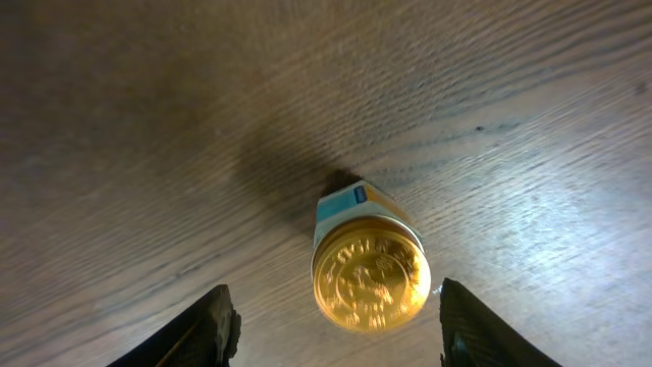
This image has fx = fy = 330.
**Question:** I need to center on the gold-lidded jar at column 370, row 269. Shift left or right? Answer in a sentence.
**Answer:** Measured against the claw, the gold-lidded jar at column 370, row 269 lies right.

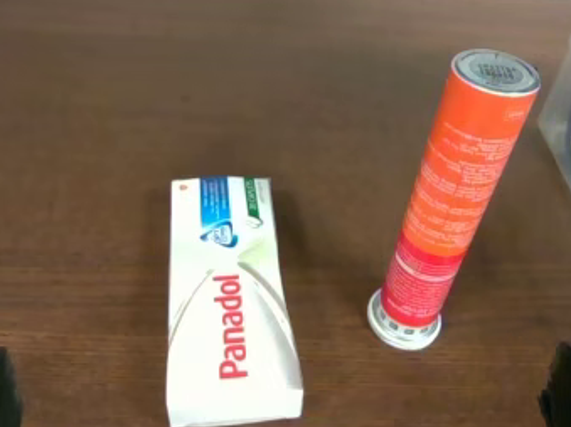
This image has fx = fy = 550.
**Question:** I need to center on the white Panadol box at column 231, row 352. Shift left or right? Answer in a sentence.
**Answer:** Measured against the claw, the white Panadol box at column 231, row 352 lies left.

